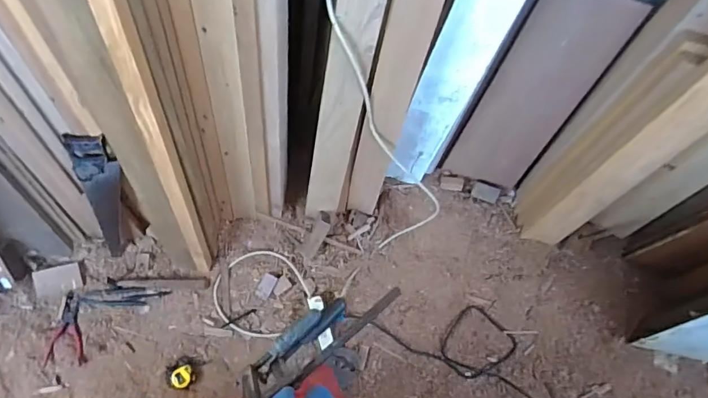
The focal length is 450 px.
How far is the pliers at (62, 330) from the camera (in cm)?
132.7
